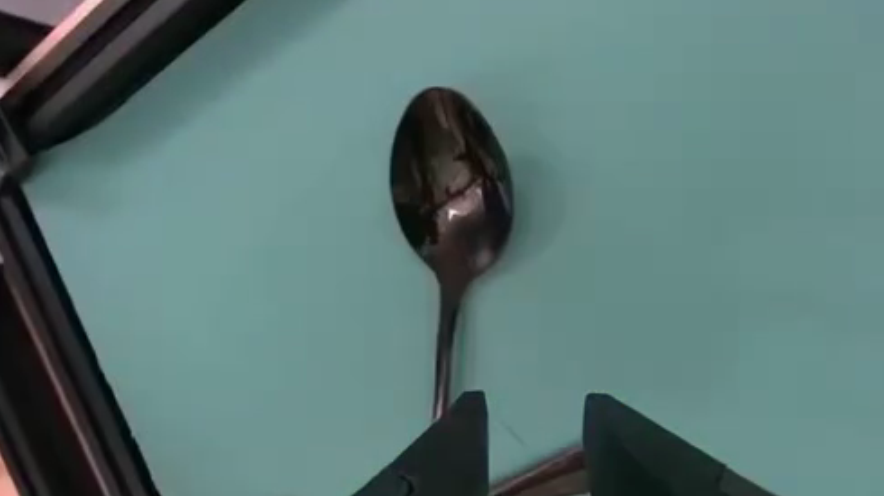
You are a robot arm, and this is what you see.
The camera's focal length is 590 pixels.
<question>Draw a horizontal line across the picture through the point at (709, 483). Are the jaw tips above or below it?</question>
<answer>Above</answer>
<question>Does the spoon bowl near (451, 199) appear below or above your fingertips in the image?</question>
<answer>Above</answer>
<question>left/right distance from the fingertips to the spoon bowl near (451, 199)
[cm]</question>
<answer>Left 2.0 cm</answer>
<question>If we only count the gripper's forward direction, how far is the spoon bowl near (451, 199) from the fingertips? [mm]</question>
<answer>69 mm</answer>
